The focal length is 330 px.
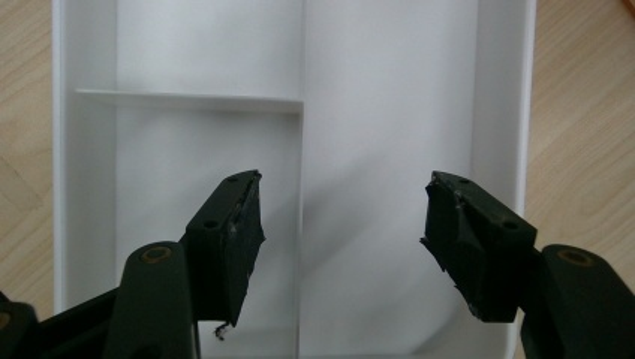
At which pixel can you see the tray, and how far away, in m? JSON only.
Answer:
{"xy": [390, 112], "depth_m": 0.147}

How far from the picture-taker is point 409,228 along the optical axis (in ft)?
0.497

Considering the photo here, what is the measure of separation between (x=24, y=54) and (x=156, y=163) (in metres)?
0.068

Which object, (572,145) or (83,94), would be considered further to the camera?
(572,145)

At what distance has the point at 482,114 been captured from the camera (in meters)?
0.144

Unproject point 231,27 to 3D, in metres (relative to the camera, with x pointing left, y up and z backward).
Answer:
(0.036, 0.063, -0.134)

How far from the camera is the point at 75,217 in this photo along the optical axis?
118mm

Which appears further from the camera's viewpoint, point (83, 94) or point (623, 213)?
point (623, 213)

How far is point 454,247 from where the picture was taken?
83mm

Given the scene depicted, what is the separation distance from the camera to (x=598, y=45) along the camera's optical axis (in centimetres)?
14.7

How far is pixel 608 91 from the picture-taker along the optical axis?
0.148 m

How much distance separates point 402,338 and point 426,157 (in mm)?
87

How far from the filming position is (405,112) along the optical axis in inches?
5.80

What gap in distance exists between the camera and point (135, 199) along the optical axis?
0.466 ft

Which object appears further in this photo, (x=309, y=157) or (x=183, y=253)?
(x=309, y=157)

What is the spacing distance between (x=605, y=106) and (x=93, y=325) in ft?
0.676

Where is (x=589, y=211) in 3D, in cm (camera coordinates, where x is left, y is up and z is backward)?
(-12.8, -1.5, -15.2)

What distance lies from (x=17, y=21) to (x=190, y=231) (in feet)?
0.446
